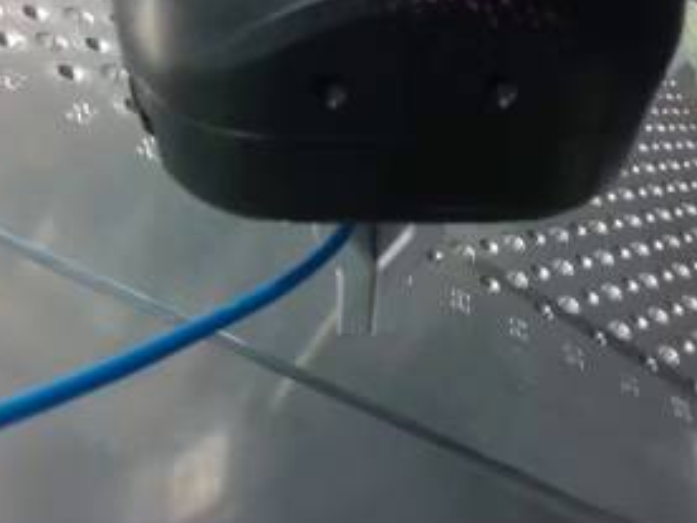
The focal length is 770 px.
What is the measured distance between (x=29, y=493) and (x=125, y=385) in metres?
0.030

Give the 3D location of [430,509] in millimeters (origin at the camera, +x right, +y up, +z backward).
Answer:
(18, -54, -169)

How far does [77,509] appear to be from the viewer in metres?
0.131

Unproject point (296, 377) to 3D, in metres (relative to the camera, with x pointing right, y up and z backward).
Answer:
(-0.012, -0.027, -0.177)

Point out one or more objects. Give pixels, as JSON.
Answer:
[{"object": "blue cable", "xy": [84, 375]}]

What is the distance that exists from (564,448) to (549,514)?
0.024 m

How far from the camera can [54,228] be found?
0.567 feet

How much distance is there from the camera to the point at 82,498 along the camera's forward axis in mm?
132

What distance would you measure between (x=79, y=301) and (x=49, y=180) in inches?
1.49

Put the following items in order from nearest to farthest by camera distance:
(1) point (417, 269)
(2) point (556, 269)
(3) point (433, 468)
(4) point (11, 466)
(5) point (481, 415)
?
(4) point (11, 466)
(3) point (433, 468)
(5) point (481, 415)
(1) point (417, 269)
(2) point (556, 269)

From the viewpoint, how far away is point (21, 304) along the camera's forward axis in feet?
0.508

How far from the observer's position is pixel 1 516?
0.124 m

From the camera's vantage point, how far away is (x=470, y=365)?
21.1 cm

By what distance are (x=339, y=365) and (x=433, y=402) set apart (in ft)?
0.086

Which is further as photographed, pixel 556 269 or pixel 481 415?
pixel 556 269

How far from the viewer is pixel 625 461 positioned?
0.701 ft

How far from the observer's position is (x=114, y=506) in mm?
134

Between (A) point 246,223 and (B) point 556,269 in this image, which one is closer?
(A) point 246,223
